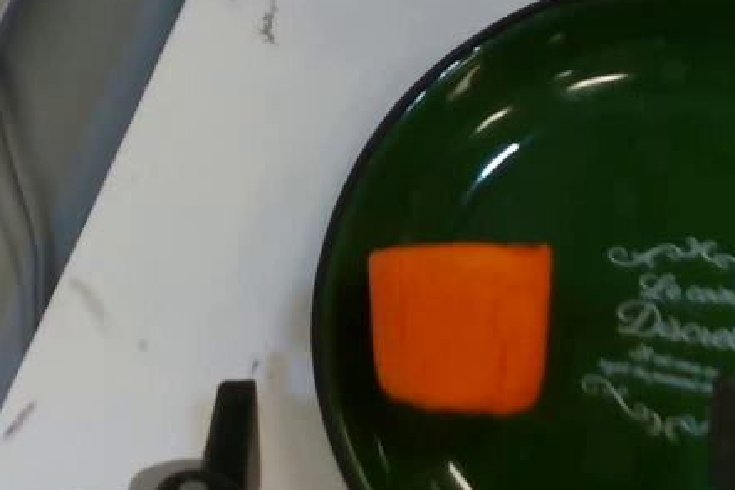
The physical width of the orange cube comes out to fifty-four millimetres.
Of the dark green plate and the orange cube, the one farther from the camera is the dark green plate.
